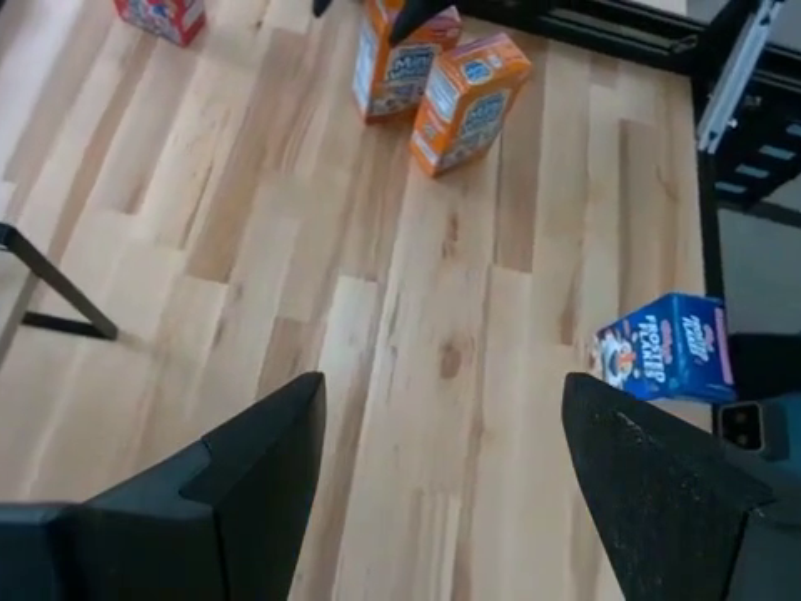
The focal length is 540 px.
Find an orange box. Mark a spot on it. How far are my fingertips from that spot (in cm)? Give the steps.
Where the fingertips would meet: at (452, 399), depth: about 11.0 cm
Orange box: at (483, 72), depth: about 42.7 cm
Forward = object depth - fingertip depth = 42.7 - 11.0 = 31.7 cm
Right of the fingertips: about 5.4 cm
Down from the fingertips: about -20.3 cm
Straight-line distance = sqrt(forward^2 + right^2 + down^2) = sqrt(31.7^2 + 5.4^2 + (-20.3)^2) = 38.0 cm
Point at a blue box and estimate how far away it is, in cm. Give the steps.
Location: (663, 344)
Edges: (664, 296), (664, 396)
Apparent size = 396 - 296 = 100 px
Real size: about 7.3 cm
Distance from the camera = focal length * real size / apparent size = 540 * 7.3 / 100 = 39.4 cm
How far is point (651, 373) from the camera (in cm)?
39.6
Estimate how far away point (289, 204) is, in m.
0.49
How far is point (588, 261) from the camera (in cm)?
53.1
